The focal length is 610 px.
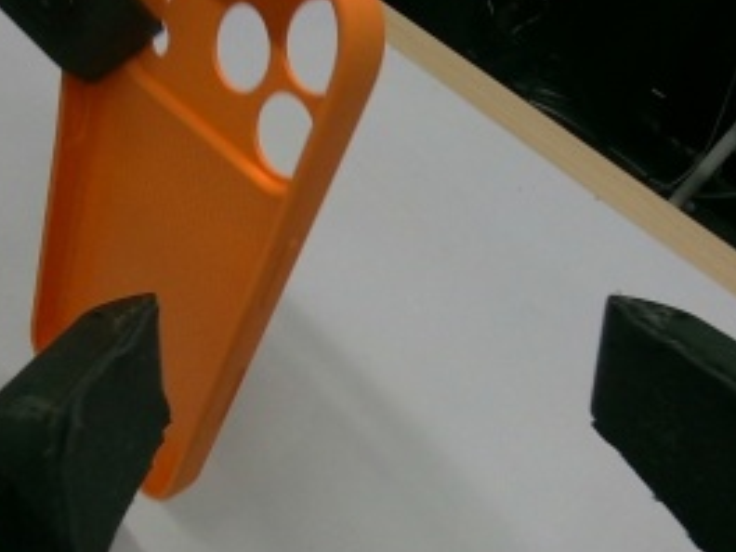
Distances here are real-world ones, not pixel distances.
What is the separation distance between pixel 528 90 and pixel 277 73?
197.3 cm

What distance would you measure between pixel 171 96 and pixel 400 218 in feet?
0.726

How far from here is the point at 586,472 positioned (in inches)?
10.59

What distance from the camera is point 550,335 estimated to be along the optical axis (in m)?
0.321

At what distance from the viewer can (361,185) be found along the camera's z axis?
360 mm

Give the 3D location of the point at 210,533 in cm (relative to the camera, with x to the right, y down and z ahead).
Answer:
(-5.4, 8.9, 20.3)

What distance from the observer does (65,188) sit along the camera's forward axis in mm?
162

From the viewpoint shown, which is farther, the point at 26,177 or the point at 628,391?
the point at 26,177

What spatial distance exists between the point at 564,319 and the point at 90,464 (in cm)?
30.0

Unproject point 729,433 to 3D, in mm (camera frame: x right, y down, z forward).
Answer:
(41, 18, 71)

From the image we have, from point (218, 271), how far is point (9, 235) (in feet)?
0.562

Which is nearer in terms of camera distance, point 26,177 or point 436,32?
point 26,177

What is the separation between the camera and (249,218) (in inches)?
5.31

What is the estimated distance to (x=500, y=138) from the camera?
44.4 centimetres

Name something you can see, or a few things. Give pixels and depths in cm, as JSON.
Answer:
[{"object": "case", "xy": [168, 238], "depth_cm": 15.1}]

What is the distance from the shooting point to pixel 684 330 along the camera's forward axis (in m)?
0.084

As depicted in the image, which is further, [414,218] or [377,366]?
[414,218]

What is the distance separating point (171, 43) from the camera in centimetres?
13.4
